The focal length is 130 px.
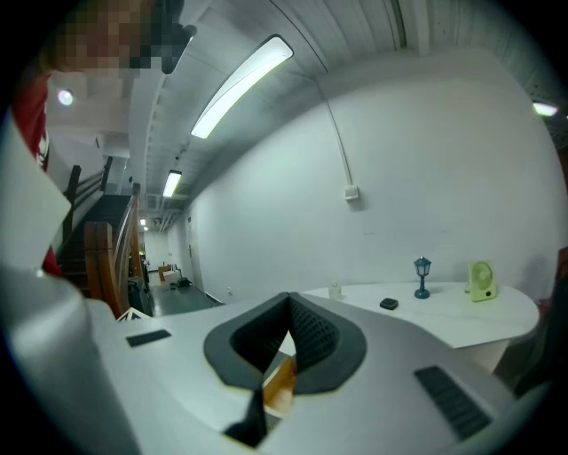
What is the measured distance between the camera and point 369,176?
0.742 m

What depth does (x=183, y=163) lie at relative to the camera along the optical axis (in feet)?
6.655

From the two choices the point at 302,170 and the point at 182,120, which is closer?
the point at 302,170

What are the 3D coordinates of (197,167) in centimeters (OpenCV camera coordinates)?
(-180.7, -118.2, 227.6)

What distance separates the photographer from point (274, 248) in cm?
122.4

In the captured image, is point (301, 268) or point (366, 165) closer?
point (366, 165)

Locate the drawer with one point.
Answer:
(280, 382)

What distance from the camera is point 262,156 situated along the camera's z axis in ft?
4.336

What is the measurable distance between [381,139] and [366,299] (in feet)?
3.150

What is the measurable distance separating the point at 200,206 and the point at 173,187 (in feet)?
2.207

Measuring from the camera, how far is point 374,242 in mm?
738

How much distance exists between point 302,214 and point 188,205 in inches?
140.94

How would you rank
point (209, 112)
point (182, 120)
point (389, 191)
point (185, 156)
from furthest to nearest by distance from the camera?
1. point (185, 156)
2. point (182, 120)
3. point (209, 112)
4. point (389, 191)

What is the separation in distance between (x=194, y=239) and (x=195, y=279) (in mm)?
1144

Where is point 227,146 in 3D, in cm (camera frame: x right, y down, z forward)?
(-93.9, -126.0, 182.5)

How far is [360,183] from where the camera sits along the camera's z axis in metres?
0.777

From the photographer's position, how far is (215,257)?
81.18 inches

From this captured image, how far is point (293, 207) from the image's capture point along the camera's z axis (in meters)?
1.091
